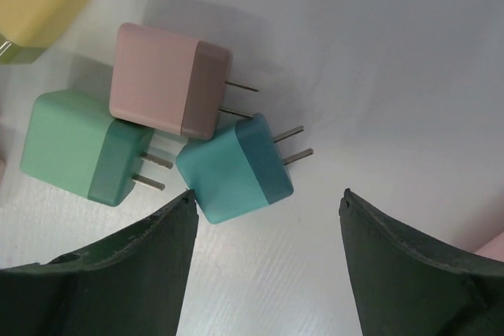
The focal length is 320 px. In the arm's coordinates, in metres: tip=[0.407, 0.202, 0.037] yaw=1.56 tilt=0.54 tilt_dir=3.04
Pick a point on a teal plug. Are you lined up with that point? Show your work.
Teal plug: pixel (232, 165)
Where the gripper would land: (269, 195)
Gap right in the picture ≈ -0.017 m
Gap up in the picture ≈ 0.015 m
Picture right, in the arm's axes = (cos(yaw), sin(yaw)) = (cos(1.56), sin(1.56)) = (0.011, 1.000)
Picture up, in the arm's axes = (-sin(yaw), cos(yaw)) = (-1.000, 0.011)
Move = gap right × picture right + gap up × picture up = -0.017 × (0.011, 1.000) + 0.015 × (-1.000, 0.011) = (-0.015, -0.017) m
New position = tip + move = (0.407, 0.202) + (-0.015, -0.017) = (0.392, 0.185) m
Length of the move = √((-0.015)² + (-0.017)²) = 0.023 m
Lined up (within 0.02 m)? 0.023 ≥ 0.02, so no
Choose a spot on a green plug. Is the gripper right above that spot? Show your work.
Green plug: pixel (85, 154)
Where the gripper would land: (269, 195)
Gap right in the picture ≈ -0.080 m
Gap up in the picture ≈ 0.022 m
Picture right, in the arm's axes = (cos(yaw), sin(yaw)) = (cos(1.56), sin(1.56)) = (0.011, 1.000)
Picture up, in the arm's axes = (-sin(yaw), cos(yaw)) = (-1.000, 0.011)
Move = gap right × picture right + gap up × picture up = -0.080 × (0.011, 1.000) + 0.022 × (-1.000, 0.011) = (-0.023, -0.080) m
New position = tip + move = (0.407, 0.202) + (-0.023, -0.080) = (0.384, 0.122) m
Length of the move = √((-0.023)² + (-0.080)²) = 0.083 m
Lined up (within 0.02 m)? 0.083 ≥ 0.02, so no
